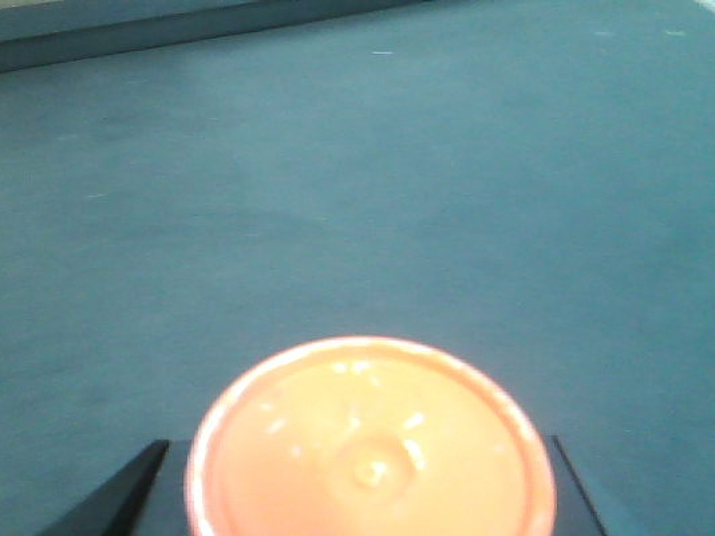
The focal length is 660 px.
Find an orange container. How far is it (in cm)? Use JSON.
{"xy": [370, 492], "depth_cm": 8.6}
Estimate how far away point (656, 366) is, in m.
0.52
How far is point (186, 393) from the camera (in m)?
0.51
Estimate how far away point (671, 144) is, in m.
0.73
